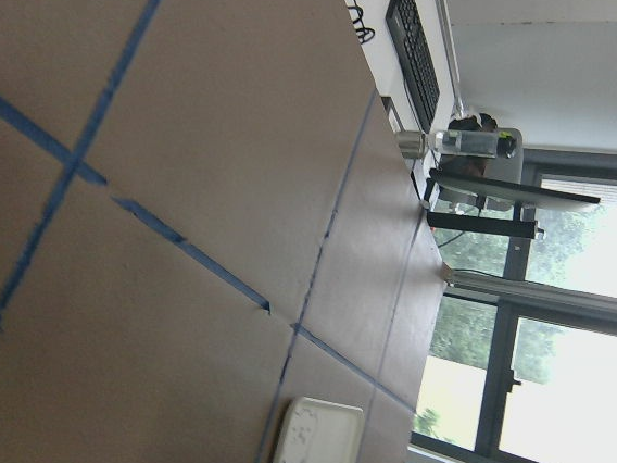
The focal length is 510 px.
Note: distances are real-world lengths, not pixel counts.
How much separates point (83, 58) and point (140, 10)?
0.07 meters

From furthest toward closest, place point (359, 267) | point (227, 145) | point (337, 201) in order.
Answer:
point (359, 267) → point (337, 201) → point (227, 145)

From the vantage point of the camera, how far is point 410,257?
1120 millimetres

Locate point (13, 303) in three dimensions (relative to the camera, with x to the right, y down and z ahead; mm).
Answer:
(-187, 46, 322)

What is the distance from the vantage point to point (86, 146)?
1.159 ft

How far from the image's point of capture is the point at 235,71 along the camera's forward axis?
488 mm

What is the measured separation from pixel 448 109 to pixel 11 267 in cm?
155.5

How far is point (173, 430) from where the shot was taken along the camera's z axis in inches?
18.74

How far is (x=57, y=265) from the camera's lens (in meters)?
0.35

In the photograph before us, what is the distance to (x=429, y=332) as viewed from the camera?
1.38 metres

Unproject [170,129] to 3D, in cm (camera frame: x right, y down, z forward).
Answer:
(-11.6, -8.5, 42.3)

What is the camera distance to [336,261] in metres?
0.76

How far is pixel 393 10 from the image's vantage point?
41.96 inches

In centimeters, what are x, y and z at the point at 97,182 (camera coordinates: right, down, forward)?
(-15.2, -3.6, 36.6)

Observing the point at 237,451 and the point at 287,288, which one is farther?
the point at 287,288

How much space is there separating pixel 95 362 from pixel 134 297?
0.187ft

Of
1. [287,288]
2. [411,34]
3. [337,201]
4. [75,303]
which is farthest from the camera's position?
[411,34]

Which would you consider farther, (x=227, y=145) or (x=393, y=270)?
(x=393, y=270)

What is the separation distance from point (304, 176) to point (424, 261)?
67.2 centimetres

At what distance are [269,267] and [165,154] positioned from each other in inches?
8.50

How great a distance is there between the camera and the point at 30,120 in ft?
1.04

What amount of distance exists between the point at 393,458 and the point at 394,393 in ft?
0.60

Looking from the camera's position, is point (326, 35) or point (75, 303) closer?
point (75, 303)
